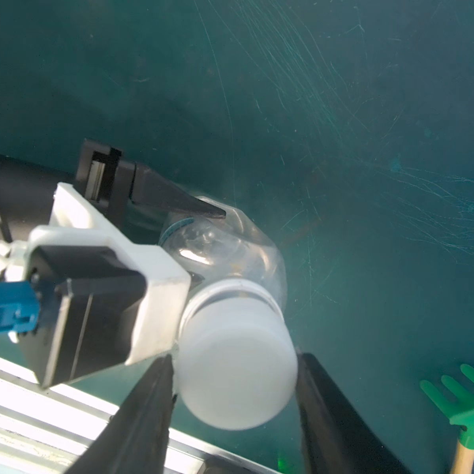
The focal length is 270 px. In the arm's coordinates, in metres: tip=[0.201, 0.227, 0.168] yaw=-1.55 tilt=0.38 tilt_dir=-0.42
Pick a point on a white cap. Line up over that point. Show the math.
White cap: at (237, 356)
Going straight down, the gripper lands at: (230, 374)
Offset right in the image ≈ 0.001 m
Offset up in the image ≈ 0.011 m
Image right, in the arm's axes = (cos(yaw), sin(yaw)) = (cos(-1.55), sin(-1.55)) = (0.021, -1.000)
Image up, in the arm's axes = (-sin(yaw), cos(yaw)) = (1.000, 0.021)
Move = offset right × image right + offset up × image up = 0.001 × (0.021, -1.000) + 0.011 × (1.000, 0.021) = (0.011, -0.001) m
Goal = tip + move = (0.201, 0.227) + (0.011, -0.001) = (0.212, 0.226) m
Distance to move = √(0.011² + (-0.001)²) = 0.011 m
Lined up to begin with (within 0.02 m)? 0.011 < 0.02, so yes
